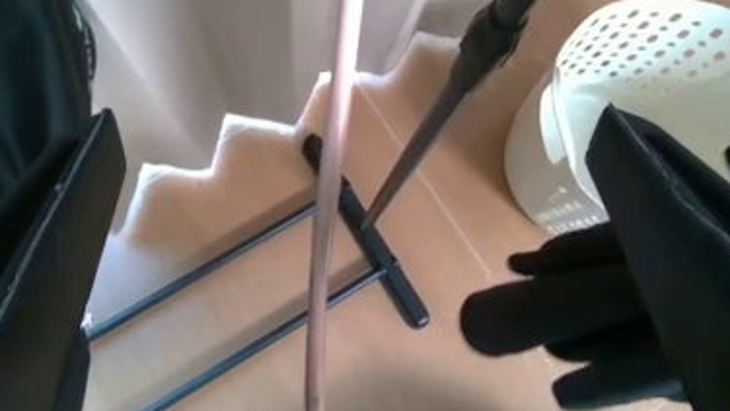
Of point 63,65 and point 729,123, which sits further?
point 729,123

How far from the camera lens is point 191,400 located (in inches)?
43.45

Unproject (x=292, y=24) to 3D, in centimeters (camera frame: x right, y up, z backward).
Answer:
(-9.4, 23.3, -80.0)

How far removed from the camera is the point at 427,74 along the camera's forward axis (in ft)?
4.209

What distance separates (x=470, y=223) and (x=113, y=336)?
0.679 meters

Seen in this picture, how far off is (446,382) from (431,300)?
143 mm

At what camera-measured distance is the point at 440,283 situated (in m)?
1.197

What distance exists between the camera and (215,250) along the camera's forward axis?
3.815 feet

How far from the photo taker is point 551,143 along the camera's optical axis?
0.969 metres

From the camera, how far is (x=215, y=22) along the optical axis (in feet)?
2.568

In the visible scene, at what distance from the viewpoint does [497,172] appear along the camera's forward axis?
1253mm

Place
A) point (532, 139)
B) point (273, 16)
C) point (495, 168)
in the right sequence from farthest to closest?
point (495, 168)
point (532, 139)
point (273, 16)

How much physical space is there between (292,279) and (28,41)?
85.1cm

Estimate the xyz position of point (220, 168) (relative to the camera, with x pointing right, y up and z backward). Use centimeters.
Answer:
(-27.7, 7.2, -119.8)

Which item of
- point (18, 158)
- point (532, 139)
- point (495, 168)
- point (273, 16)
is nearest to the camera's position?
point (18, 158)

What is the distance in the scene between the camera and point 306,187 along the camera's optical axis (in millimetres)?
1199

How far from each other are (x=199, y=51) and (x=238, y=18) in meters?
0.091

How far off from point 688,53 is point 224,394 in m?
0.982

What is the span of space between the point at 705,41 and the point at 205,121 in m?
0.826

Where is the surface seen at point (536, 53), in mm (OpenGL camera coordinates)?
(347, 313, -1318)

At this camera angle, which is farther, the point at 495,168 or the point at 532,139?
the point at 495,168

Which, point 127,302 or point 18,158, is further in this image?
point 127,302

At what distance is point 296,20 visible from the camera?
79.8 cm
